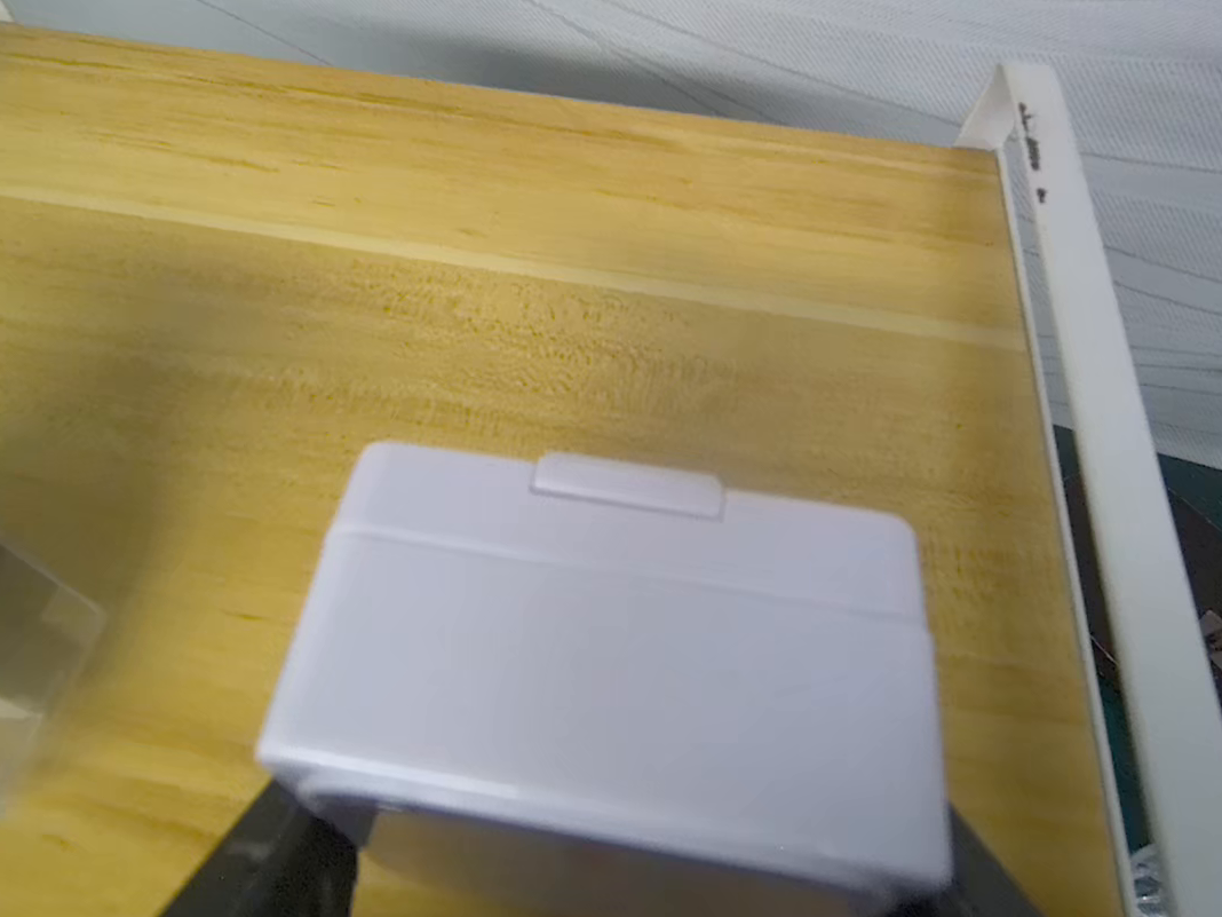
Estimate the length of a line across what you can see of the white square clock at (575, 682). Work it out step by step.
True span ≈ 6.1 cm
Edges: (297, 626), (943, 757)
Span in the image = √((943 − 297)² + (757 − 626)²) = 659 px
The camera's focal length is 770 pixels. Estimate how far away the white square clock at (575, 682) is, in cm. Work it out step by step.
Depth = focal length × true span / span in the image = 770 × 6.1 / 659 = 7.1 cm
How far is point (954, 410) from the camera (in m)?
0.155
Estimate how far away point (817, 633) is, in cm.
7.5
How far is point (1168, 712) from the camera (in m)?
0.102
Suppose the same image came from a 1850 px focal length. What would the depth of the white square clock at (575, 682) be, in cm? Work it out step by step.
Depth = focal length × true span / span in the image = 1850 × 6.1 / 659 = 17.1 cm
